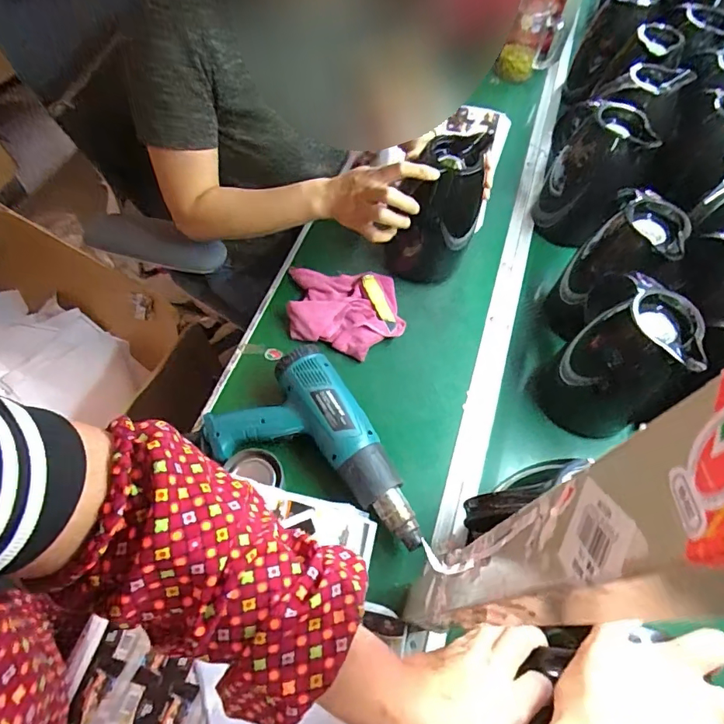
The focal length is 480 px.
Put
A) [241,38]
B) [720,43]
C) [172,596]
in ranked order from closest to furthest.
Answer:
[172,596], [241,38], [720,43]

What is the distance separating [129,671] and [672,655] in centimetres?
48.5

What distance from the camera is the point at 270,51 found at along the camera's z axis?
1.817 ft

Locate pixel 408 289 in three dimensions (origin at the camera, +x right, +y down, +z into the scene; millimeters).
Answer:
(77, -120, 794)

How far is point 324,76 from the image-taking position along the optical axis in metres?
0.577

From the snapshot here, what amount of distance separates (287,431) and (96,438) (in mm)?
340

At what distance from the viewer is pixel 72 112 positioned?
0.780 meters

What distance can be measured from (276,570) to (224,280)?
741mm

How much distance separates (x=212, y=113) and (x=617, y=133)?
586 millimetres

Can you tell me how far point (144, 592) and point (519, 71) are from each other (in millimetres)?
1175

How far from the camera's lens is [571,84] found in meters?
1.027

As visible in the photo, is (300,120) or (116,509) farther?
(300,120)

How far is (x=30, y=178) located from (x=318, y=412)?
67.00 inches

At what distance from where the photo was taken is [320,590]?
29.5 cm

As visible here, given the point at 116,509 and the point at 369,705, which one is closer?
the point at 116,509

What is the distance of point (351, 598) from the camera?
0.302 m

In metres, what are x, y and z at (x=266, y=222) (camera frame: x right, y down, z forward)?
(-0.143, -0.207, 0.713)

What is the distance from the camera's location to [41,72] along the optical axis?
0.782 meters

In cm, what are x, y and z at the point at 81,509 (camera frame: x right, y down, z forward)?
(-15.2, 7.9, 25.9)

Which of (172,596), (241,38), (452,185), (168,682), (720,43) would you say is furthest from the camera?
(720,43)

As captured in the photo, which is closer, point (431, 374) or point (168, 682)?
point (168, 682)

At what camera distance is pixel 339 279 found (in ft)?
2.500

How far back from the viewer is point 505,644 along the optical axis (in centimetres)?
37.0
